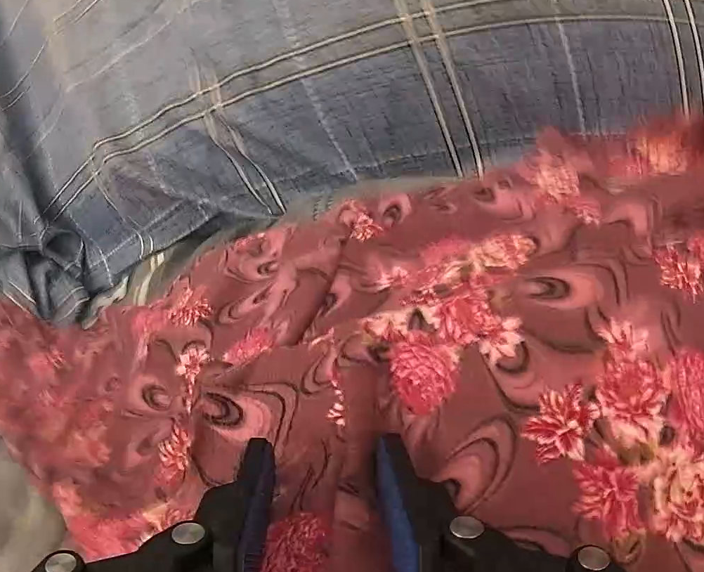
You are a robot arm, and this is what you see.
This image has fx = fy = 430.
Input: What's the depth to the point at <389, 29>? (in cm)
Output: 20.1 cm
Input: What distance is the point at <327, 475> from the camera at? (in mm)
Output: 114 mm
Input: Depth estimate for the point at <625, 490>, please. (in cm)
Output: 8.4 cm
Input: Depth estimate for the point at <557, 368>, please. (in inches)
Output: 4.4 in
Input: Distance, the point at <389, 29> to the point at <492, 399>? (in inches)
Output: 7.5 in
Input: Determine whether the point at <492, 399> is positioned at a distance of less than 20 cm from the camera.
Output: yep
